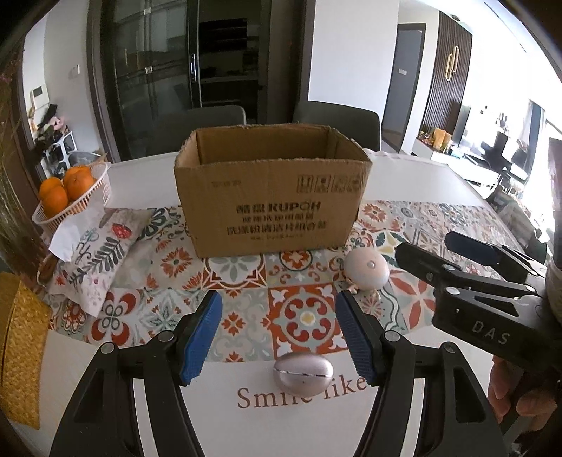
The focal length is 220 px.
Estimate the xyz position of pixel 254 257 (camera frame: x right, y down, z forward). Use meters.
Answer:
(-0.036, 0.028, 0.321)

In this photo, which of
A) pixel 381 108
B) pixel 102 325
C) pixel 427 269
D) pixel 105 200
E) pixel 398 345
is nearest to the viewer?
pixel 398 345

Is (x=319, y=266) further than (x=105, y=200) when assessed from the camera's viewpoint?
No

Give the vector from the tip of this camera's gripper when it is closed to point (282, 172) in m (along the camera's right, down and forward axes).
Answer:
(0.004, -0.106, 0.095)

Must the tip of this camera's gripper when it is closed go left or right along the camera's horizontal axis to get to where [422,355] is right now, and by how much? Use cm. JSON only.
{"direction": "right", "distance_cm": 5.9}

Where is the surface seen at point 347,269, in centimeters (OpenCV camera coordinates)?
(9.5, 4.1, 28.7)

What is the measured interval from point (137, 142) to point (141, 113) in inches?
10.03

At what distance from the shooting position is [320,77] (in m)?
1.09

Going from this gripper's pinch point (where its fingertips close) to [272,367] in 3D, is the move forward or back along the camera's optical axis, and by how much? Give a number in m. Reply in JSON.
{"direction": "forward", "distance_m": 0.083}

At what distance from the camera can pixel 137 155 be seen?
1.42m

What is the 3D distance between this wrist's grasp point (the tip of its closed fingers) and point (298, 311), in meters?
0.15

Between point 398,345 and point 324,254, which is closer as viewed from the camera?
point 398,345

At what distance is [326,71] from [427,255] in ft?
4.79

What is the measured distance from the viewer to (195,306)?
0.858ft

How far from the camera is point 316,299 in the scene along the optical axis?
0.28 m

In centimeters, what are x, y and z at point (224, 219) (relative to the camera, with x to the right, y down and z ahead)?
(-6.7, -2.5, 26.1)

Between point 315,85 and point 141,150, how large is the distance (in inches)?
55.95

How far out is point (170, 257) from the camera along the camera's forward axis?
12.36 inches

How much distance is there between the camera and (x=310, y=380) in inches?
7.10

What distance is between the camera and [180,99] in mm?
1175

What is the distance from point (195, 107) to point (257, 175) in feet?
4.72

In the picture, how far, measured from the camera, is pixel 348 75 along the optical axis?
1.08m

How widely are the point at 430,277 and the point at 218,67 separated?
360.3 cm

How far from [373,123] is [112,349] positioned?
98.2 cm

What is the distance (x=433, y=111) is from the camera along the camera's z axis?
1.84m

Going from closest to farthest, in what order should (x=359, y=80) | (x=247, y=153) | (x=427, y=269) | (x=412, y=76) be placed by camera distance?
(x=427, y=269) < (x=247, y=153) < (x=359, y=80) < (x=412, y=76)

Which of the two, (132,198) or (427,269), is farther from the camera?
(132,198)
